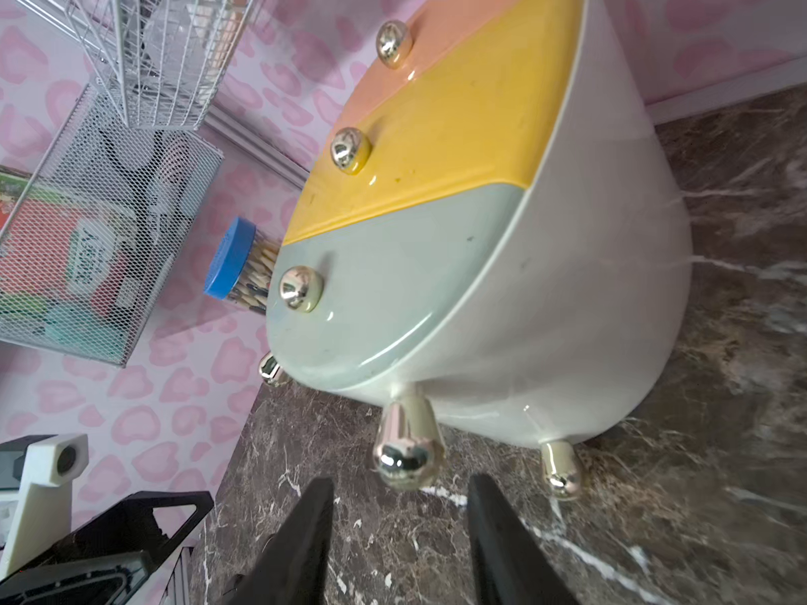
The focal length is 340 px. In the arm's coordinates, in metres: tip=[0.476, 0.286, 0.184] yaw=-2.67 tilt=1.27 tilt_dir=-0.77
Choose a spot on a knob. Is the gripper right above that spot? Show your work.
Knob: pixel (403, 417)
Spot straight below the gripper: (618, 544)
Gap right in the picture ≈ 0.004 m
Gap up in the picture ≈ 0.021 m
Picture right, in the arm's axes = (cos(yaw), sin(yaw)) = (cos(-2.67), sin(-2.67)) = (-0.891, -0.454)
Picture up, in the arm's axes = (-sin(yaw), cos(yaw)) = (0.454, -0.891)
Move = gap right × picture right + gap up × picture up = 0.004 × (-0.891, -0.454) + 0.021 × (0.454, -0.891) = (0.006, -0.021) m
New position = tip + move = (0.476, 0.286) + (0.006, -0.021) = (0.482, 0.265) m
Distance to move = √(0.006² + (-0.021)²) = 0.022 m
Lined up (within 0.02 m)? 0.022 ≥ 0.02, so no
